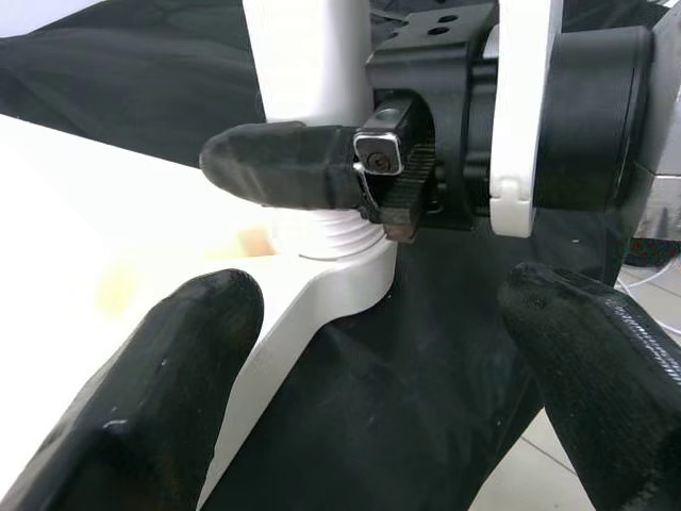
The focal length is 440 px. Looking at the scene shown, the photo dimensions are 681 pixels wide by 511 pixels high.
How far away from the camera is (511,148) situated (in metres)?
0.101

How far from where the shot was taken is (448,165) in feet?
0.369

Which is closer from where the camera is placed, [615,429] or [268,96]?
[615,429]

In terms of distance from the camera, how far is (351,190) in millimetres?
120

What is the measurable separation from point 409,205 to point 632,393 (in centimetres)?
6.6

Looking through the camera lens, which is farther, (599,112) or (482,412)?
(482,412)

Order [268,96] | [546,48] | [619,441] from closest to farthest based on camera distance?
[619,441]
[546,48]
[268,96]

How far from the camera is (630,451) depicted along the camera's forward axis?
60mm

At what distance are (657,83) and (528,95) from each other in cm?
2.7

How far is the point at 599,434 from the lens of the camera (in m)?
0.068

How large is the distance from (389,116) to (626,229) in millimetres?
67

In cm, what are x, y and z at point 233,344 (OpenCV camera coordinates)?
(-2.2, 1.8, 8.4)

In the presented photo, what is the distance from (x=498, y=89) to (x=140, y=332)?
9.0 centimetres

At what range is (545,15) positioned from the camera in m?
0.089

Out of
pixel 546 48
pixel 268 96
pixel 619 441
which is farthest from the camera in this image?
pixel 268 96

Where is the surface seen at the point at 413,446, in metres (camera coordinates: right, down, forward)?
(0.026, 0.073, 0.161)

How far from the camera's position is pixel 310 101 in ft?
0.463

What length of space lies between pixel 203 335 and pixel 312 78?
9.6 cm

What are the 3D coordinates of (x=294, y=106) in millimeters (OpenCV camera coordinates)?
(-17, -49, 144)

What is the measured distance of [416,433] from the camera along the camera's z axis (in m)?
0.165

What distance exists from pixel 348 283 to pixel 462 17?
11.0 cm

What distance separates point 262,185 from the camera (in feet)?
0.450

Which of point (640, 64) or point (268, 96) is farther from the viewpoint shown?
point (268, 96)
